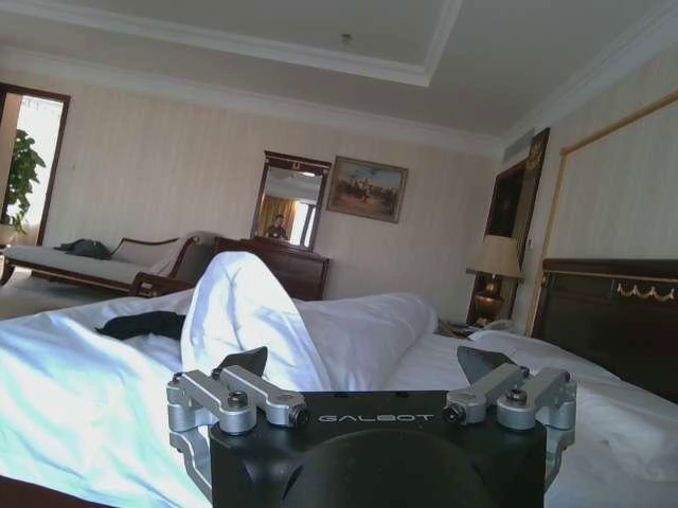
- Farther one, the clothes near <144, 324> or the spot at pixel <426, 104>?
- The spot at pixel <426, 104>
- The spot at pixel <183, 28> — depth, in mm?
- 3478 mm
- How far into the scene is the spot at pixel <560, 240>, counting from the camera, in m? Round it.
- 2.65 m
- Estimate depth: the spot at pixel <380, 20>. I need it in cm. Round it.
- 284 cm
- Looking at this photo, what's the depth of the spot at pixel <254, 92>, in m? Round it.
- 4.41 m
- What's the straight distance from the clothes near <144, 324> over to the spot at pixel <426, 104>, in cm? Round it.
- 339 cm
